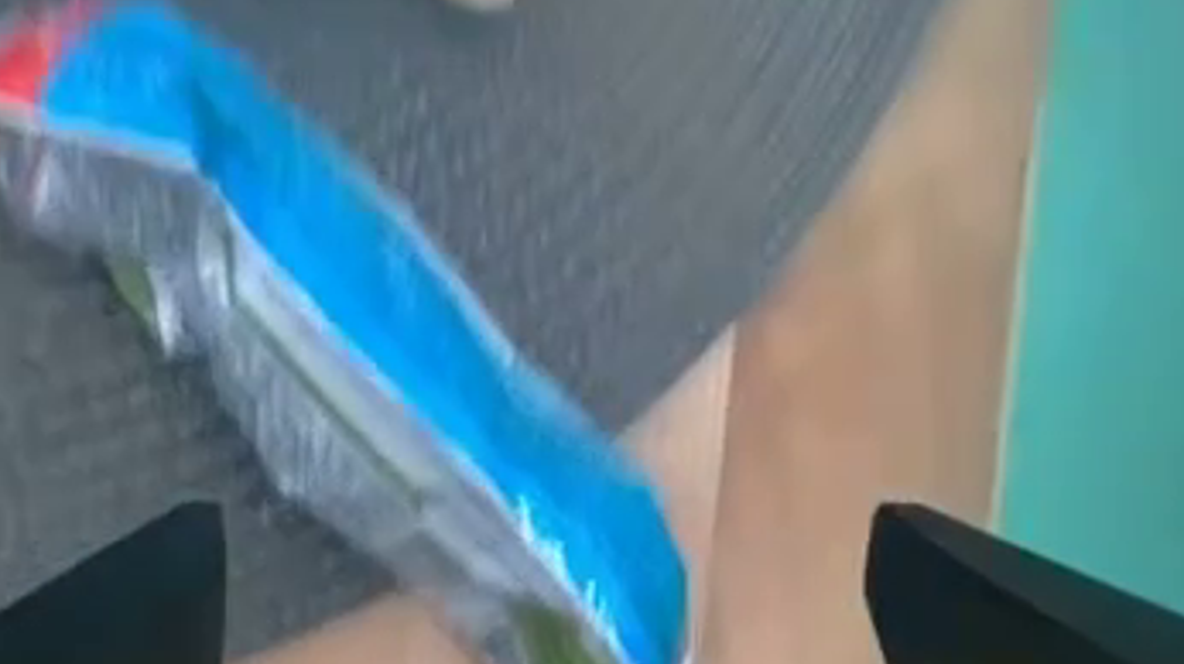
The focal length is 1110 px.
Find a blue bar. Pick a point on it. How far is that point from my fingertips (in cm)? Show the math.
Where the fingertips would meet: pixel (535, 577), depth ≈ 10.9 cm
Blue bar: pixel (330, 337), depth ≈ 13.3 cm
Ahead = object depth - fingertip depth = 13.3 - 10.9 = 2.4 cm
Right of the fingertips ≈ -2.2 cm
Down from the fingertips ≈ -2.5 cm
Total distance = sqrt(ahead^2 + right^2 + down^2) = sqrt(2.4^2 + (-2.2)^2 + (-2.5)^2) = 4.1 cm
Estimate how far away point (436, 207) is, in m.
0.162
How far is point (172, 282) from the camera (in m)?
0.138
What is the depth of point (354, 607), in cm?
16.1
